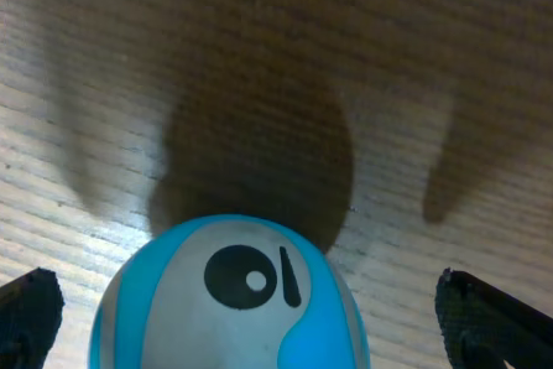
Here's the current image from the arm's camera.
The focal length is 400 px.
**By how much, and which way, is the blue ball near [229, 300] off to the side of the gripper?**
left: 0.2 centimeters

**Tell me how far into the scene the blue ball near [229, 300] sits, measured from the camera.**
7.4 centimeters

